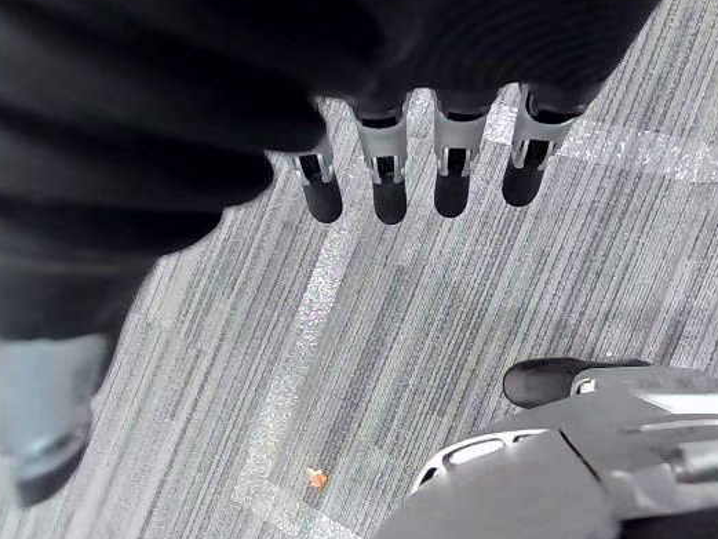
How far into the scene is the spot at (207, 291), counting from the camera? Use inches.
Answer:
About 27.4 inches
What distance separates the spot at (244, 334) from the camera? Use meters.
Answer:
About 0.662 meters
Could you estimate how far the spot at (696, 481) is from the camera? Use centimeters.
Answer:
About 9.4 centimeters
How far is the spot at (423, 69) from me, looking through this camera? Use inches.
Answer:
About 3.1 inches
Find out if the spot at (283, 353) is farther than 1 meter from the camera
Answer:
No
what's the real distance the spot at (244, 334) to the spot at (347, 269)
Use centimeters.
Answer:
About 19.8 centimeters
